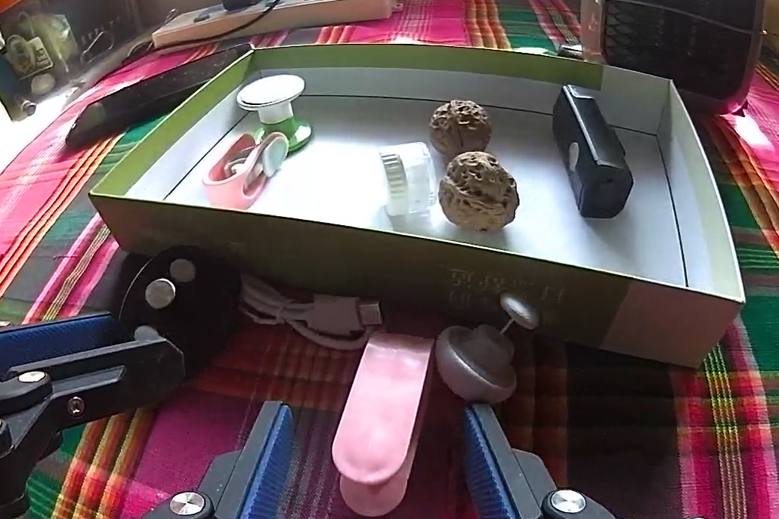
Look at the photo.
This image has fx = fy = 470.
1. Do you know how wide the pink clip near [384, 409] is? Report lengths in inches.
0.7 inches
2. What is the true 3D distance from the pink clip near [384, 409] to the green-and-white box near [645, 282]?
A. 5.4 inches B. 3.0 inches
B
